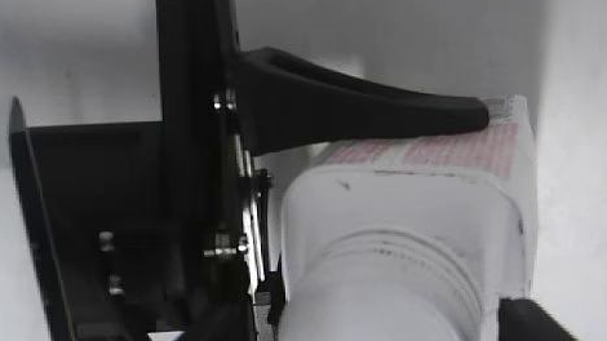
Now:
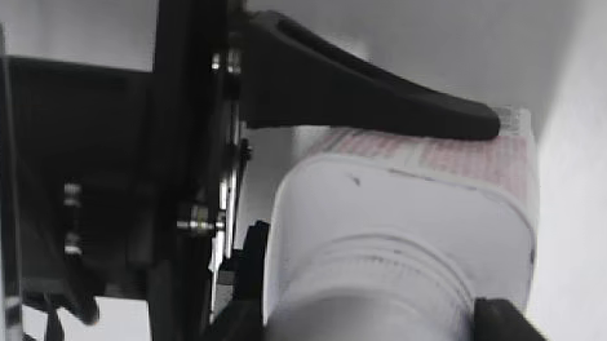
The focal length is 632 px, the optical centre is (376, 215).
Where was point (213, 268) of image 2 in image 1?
[251, 291]
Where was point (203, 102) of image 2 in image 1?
[212, 140]
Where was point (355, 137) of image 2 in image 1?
[349, 147]
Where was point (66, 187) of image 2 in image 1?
[101, 236]
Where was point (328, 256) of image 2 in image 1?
[331, 259]
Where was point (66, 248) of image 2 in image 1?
[110, 290]
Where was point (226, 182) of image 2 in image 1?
[248, 210]
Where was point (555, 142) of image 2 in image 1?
[552, 121]
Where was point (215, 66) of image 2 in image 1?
[216, 106]
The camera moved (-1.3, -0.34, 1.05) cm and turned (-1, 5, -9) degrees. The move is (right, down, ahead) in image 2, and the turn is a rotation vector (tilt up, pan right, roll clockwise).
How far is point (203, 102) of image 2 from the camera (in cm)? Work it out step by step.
Same point in image 1: (212, 140)
Lens distortion: small
Corrected for the turn = (212, 140) rotated by (1, -5, 9) degrees = (167, 97)
Parallax in x = 167 - 203 = -36 px
Pixels from centre = 167 - 376 = -209 px
Depth = (focal length * move right - pixels from centre * move ahead) / parallax = (632 * (-1.3) - (-209) * 1.05) / (-36) = (-821.6 - (-219.45)) / (-36) = -602.15 / (-36) = 16.7 cm
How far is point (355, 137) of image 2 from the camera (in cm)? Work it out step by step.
Same point in image 1: (349, 147)
Lens distortion: small
Corrected for the turn = (349, 147) rotated by (1, -5, 9) degrees = (305, 128)
Parallax in x = 305 - 355 = -50 px
Pixels from centre = 305 - 376 = -71 px
Depth = (focal length * move right - pixels from centre * move ahead) / parallax = (632 * (-1.3) - (-71) * 1.05) / (-50) = (-821.6 - (-74.55)) / (-50) = -747.05 / (-50) = 14.9 cm
